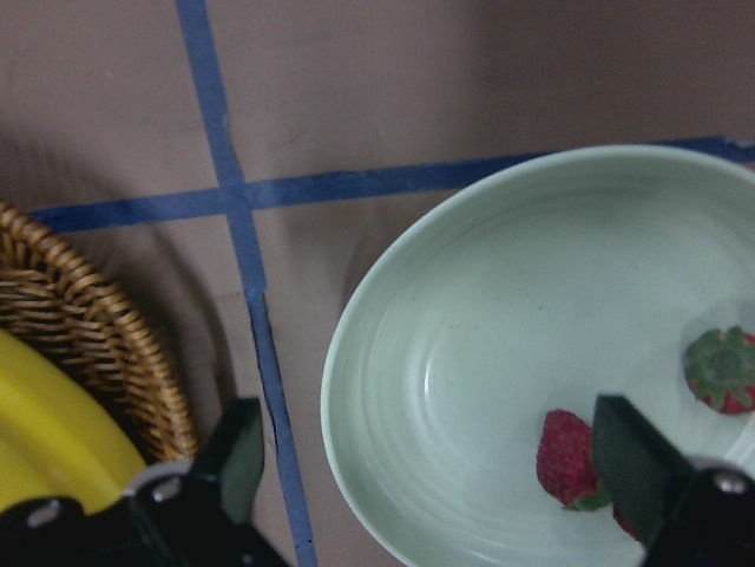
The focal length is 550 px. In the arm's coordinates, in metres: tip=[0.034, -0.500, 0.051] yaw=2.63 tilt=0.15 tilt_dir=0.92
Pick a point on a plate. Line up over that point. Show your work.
Plate: pixel (557, 286)
Where the gripper would land: (423, 335)
Gap right in the picture ≈ 0.049 m
Gap up in the picture ≈ 0.018 m
Picture right, in the arm's axes = (cos(yaw), sin(yaw)) = (cos(2.63), sin(2.63)) = (-0.872, 0.490)
Picture up, in the arm's axes = (-sin(yaw), cos(yaw)) = (-0.490, -0.872)
Move = gap right × picture right + gap up × picture up = 0.049 × (-0.872, 0.490) + 0.018 × (-0.490, -0.872) = (-0.052, 0.008) m
New position = tip + move = (0.034, -0.500) + (-0.052, 0.008) = (-0.018, -0.492) m
Distance to move = √((-0.052)² + 0.008²) = 0.053 m
Lined up before the move (within 0.02 m)? 0.053 ≥ 0.02, so no
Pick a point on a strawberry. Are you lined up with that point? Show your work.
Strawberry: pixel (720, 360)
Where the gripper would land: (423, 335)
Gap right in the picture ≈ 0.112 m
Gap up in the picture ≈ -0.011 m
Picture right, in the arm's axes = (cos(yaw), sin(yaw)) = (cos(2.63), sin(2.63)) = (-0.872, 0.490)
Picture up, in the arm's axes = (-sin(yaw), cos(yaw)) = (-0.490, -0.872)
Move = gap right × picture right + gap up × picture up = 0.112 × (-0.872, 0.490) + (-0.011) × (-0.490, -0.872) = (-0.092, 0.064) m
New position = tip + move = (0.034, -0.500) + (-0.092, 0.064) = (-0.058, -0.436) m
Distance to move = √((-0.092)² + 0.064²) = 0.112 m
Lined up (within 0.02 m)? 0.112 ≥ 0.02, so no
